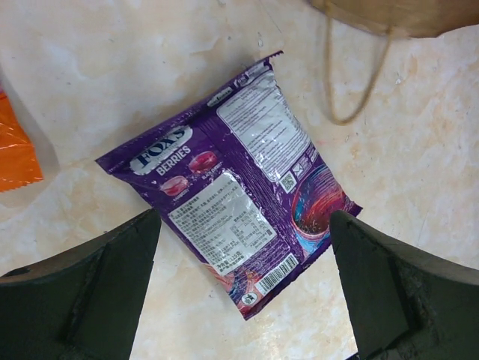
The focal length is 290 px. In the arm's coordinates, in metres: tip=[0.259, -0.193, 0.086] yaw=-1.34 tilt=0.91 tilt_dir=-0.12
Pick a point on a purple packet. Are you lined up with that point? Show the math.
Purple packet: at (232, 172)
Spot straight below the gripper: (219, 208)
Gap right in the picture ≈ 0.008 m
Gap up in the picture ≈ 0.023 m
Picture right, in the arm's axes = (cos(yaw), sin(yaw)) = (cos(-1.34), sin(-1.34)) = (0.229, -0.973)
Picture up, in the arm's axes = (-sin(yaw), cos(yaw)) = (0.973, 0.229)
Move = gap right · picture right + gap up · picture up = 0.008 · (0.229, -0.973) + 0.023 · (0.973, 0.229) = (0.024, -0.003) m
New position = tip + move = (0.259, -0.193) + (0.024, -0.003) = (0.283, -0.196) m
Length of the move = √(0.024² + (-0.003)²) = 0.024 m
Lined up (within 0.02 m)? 0.024 ≥ 0.02, so no
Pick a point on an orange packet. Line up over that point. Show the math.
Orange packet: at (20, 170)
Spot straight below the gripper: (219, 208)
Gap right in the picture ≈ -0.109 m
Gap up in the picture ≈ 0.025 m
Picture right, in the arm's axes = (cos(yaw), sin(yaw)) = (cos(-1.34), sin(-1.34)) = (0.229, -0.973)
Picture up, in the arm's axes = (-sin(yaw), cos(yaw)) = (0.973, 0.229)
Move = gap right · picture right + gap up · picture up = -0.109 · (0.229, -0.973) + 0.025 · (0.973, 0.229) = (-0.001, 0.112) m
New position = tip + move = (0.259, -0.193) + (-0.001, 0.112) = (0.258, -0.081) m
Length of the move = √((-0.001)² + 0.112²) = 0.112 m
Lined up already (within 0.02 m)? 0.112 ≥ 0.02, so no
